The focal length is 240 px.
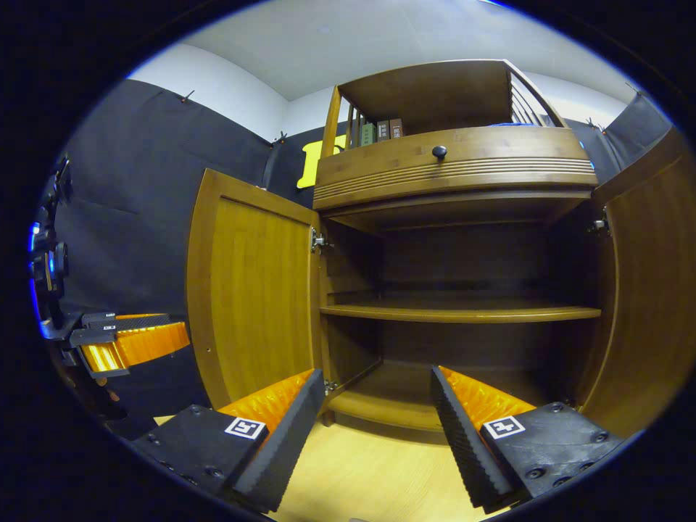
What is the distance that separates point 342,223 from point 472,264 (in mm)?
417

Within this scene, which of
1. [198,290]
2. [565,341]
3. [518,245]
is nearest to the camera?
[198,290]

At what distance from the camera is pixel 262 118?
4.666 feet

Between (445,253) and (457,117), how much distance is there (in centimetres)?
63.8

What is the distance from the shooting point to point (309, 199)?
1.084 metres

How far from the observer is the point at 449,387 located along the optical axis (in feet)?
0.346

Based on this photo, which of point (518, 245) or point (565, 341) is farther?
point (518, 245)

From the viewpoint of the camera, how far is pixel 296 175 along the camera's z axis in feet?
3.688

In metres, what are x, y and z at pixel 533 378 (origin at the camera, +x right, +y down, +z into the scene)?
(0.534, 0.398, 0.431)

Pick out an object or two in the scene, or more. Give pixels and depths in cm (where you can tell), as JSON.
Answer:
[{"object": "wood floor", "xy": [375, 478]}, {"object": "shoe cabinet", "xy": [462, 239], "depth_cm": 66.5}]

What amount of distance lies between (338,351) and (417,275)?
1.230ft

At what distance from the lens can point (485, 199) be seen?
336 mm

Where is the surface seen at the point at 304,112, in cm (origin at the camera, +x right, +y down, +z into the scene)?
(-40.3, -139.0, 152.8)

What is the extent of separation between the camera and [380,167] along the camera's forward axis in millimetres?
432

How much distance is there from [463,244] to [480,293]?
0.182m

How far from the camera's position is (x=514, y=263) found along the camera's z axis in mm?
569

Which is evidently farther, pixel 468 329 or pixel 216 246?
pixel 468 329

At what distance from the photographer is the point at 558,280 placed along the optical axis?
0.422 m
